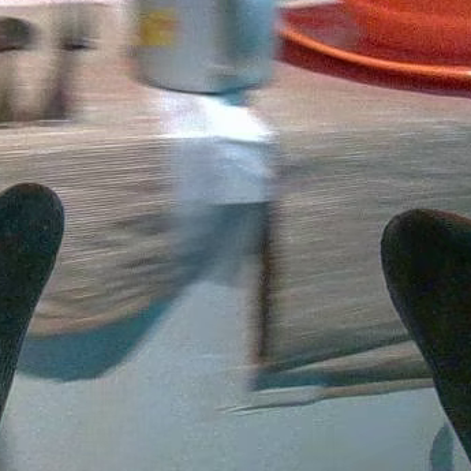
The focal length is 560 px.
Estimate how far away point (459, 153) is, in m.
0.26
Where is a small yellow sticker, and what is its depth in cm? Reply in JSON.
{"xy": [160, 22], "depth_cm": 27.2}
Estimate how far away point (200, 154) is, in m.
0.24
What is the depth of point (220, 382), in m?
0.34
